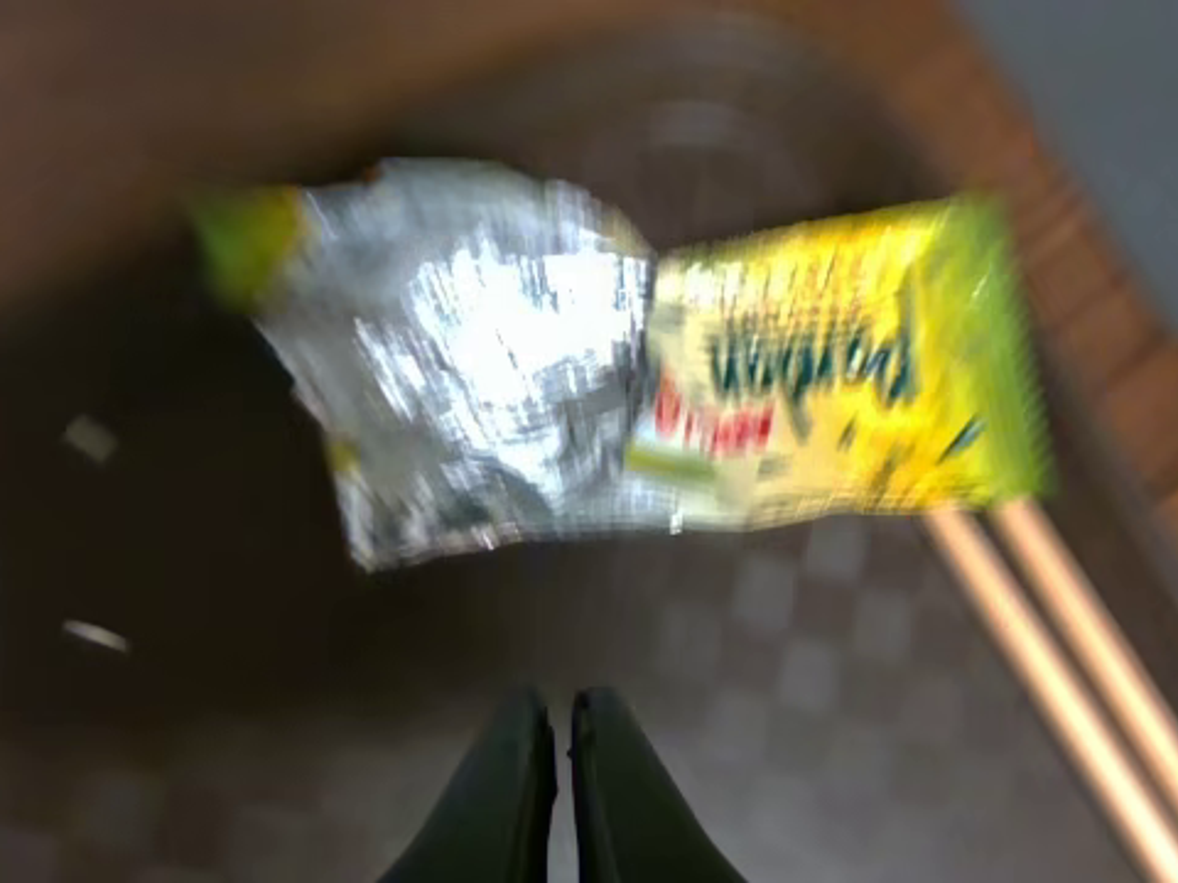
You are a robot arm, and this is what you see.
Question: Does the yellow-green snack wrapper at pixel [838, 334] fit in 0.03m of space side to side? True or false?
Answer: false

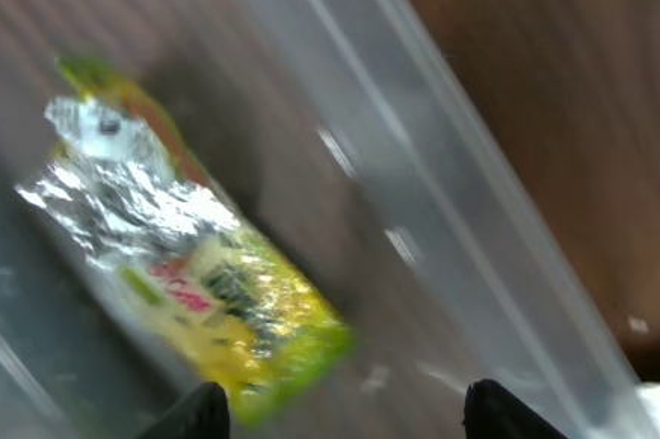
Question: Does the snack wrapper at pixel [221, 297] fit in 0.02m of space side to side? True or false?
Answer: false

